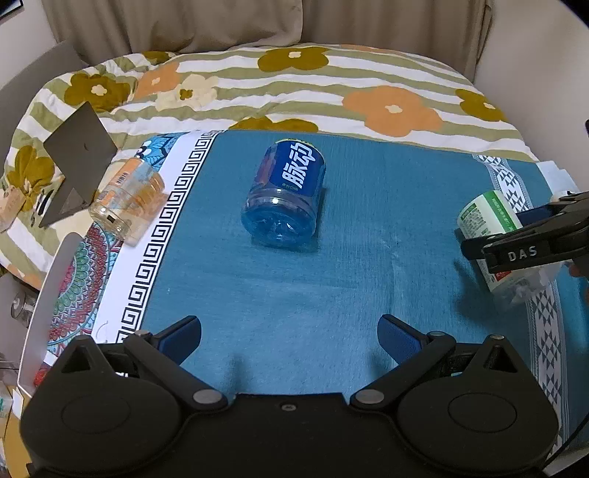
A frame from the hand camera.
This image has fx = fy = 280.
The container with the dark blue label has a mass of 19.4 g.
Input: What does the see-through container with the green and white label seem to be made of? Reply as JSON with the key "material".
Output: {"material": "plastic"}
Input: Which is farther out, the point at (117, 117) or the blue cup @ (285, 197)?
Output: point at (117, 117)
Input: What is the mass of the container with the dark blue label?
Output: The container with the dark blue label has a mass of 19.4 g.
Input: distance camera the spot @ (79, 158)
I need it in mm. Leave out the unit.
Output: 518
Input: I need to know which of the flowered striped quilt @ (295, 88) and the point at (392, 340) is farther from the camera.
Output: flowered striped quilt @ (295, 88)
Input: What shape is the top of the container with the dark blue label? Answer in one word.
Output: Round
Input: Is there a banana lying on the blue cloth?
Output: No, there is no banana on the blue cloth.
